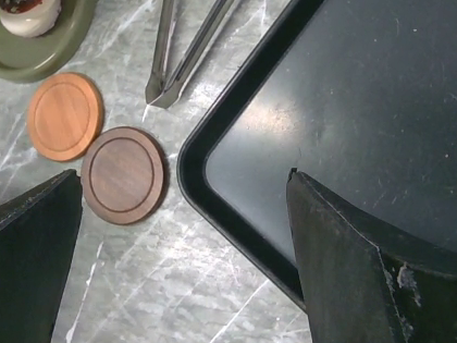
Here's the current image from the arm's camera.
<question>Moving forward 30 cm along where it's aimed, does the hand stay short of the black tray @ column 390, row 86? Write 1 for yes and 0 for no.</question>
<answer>0</answer>
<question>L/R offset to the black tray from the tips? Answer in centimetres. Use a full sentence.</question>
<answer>Lining my fingers up with the black tray takes a sideways move of 14.9 cm to the right.</answer>
